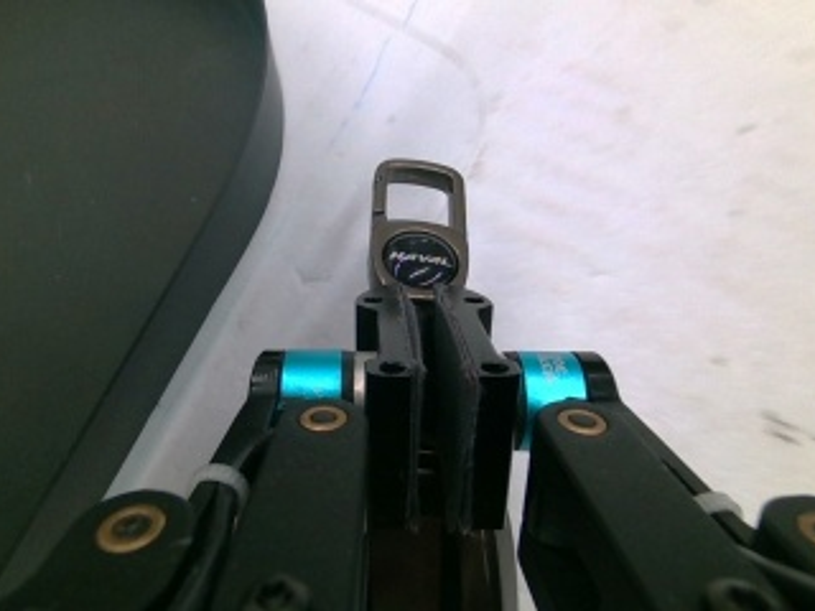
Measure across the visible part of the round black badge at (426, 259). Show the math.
Actual size: about 1.5 cm
Edges: (383, 259), (457, 259)
Apparent size = 457 - 383 = 74 px
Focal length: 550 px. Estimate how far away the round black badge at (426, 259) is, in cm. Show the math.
Distance from the camera = focal length * actual size / apparent size = 550 * 1.5 / 74 = 11.1 cm
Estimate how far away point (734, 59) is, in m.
0.165
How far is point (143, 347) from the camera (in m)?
0.137
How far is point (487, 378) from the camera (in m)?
0.076
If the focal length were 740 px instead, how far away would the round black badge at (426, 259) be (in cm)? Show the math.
Distance from the camera = focal length * actual size / apparent size = 740 * 1.5 / 74 = 15.0 cm
